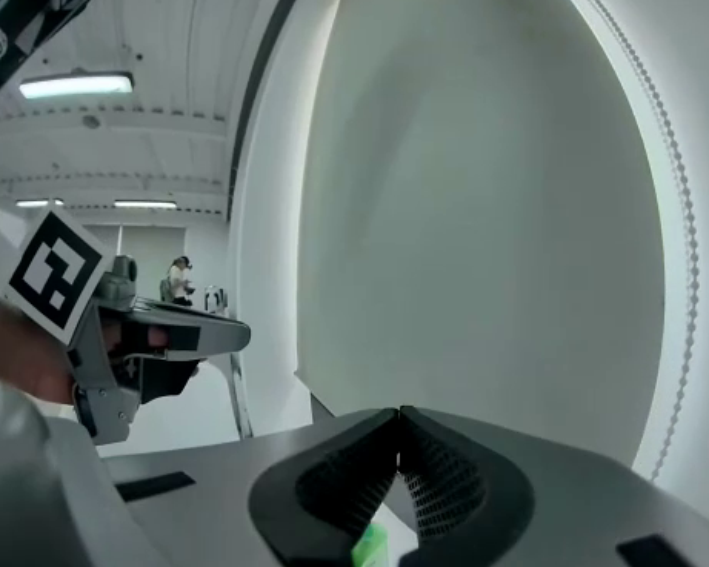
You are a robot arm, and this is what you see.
From the camera, how far is the surface at [197, 151]?

3.07 m

Relative to the camera, is the surface at [197, 215] nearer than the surface at [416, 145]? Reply YES or NO.

NO

what depth is the surface at [197, 157] at

3.24 m

The surface at [371, 357] and the surface at [200, 197]: which of them is farther from the lens?

The surface at [200, 197]

